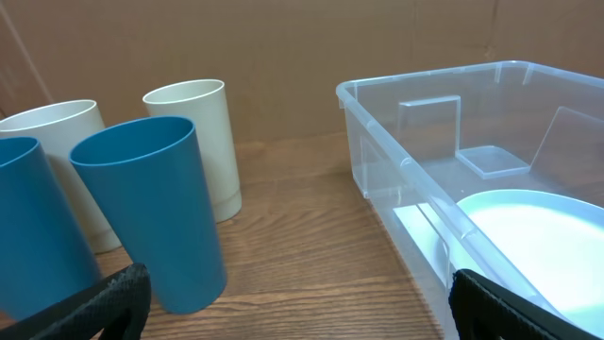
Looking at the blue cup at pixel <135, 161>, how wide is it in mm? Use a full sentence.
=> Measured across, the blue cup at pixel <135, 161> comes to 76 mm.
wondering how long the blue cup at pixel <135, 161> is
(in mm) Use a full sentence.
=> Lengthwise, the blue cup at pixel <135, 161> comes in at around 178 mm.
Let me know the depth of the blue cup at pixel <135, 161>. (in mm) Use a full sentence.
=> Judging by eye, the blue cup at pixel <135, 161> is 199 mm from the camera.
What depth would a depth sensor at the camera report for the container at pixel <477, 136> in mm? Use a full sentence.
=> Relative to the camera, the container at pixel <477, 136> sits at a depth of 468 mm.
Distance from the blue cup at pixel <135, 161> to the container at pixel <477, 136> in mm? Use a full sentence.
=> Between the container at pixel <477, 136> and the blue cup at pixel <135, 161>, the distance is 465 mm.
